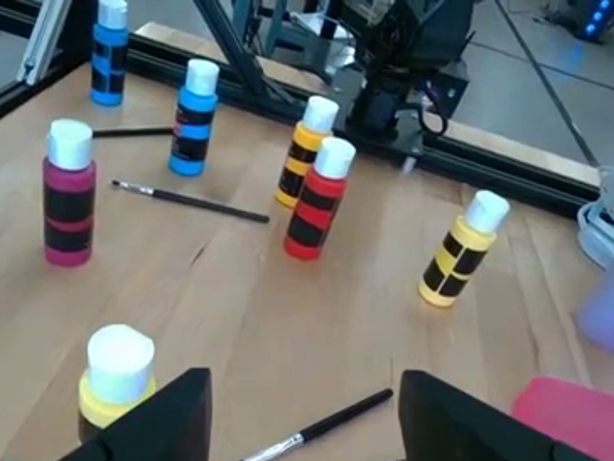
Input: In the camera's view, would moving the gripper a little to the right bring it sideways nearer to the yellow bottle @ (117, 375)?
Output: No
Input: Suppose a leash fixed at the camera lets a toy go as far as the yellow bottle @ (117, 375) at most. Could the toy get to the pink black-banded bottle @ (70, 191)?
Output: No
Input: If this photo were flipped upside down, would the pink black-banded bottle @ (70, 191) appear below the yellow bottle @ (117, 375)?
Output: Yes
